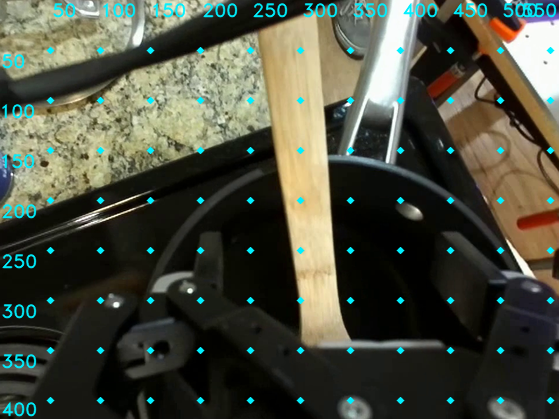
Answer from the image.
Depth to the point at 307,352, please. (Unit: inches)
Roughly 3.4in from the viewpoint.

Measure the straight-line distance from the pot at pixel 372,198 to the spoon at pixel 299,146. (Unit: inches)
Just about 3.6in.

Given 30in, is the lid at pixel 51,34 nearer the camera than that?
Yes.

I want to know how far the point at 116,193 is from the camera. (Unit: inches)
The point at 116,193 sits about 11.8in away.

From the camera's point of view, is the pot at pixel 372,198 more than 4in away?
Yes.

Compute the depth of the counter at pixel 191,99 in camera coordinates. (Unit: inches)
15.4in or so.

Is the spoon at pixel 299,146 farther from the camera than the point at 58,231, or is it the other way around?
Looks like the point at 58,231.

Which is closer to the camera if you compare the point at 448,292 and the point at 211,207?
Closer: the point at 448,292

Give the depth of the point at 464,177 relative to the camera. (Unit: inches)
Maybe 13.6in.

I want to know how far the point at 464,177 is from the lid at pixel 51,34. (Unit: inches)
approx 15.2in

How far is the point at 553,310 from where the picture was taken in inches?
About 4.5in from the camera.

